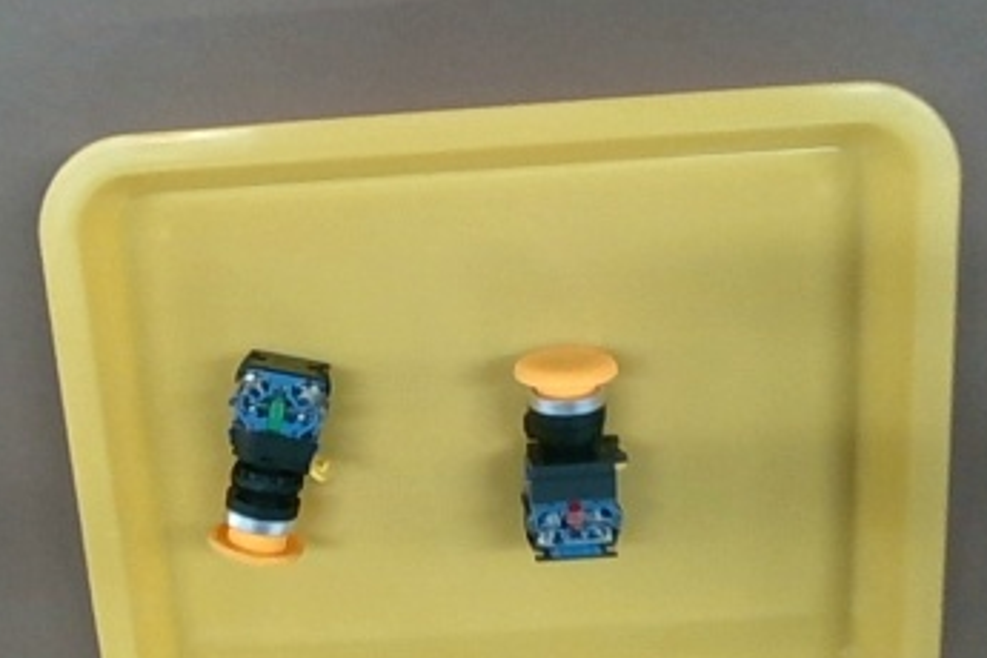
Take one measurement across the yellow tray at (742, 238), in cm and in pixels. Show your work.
True span ≈ 33.1 cm
Opposite edges: (75, 466), (949, 410)
Span in the image = √((949 - 75)² + (466 - 410)²) = 876 px
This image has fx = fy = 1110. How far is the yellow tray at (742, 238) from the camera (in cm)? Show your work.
Depth = focal length · true span / span in the image = 1110 · 33.1 / 876 = 41.9 cm
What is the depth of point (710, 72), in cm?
41.2
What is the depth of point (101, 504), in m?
0.429
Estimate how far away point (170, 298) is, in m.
0.438
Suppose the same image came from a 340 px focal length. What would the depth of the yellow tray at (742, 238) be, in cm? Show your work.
Depth = focal length · true span / span in the image = 340 · 33.1 / 876 = 12.8 cm
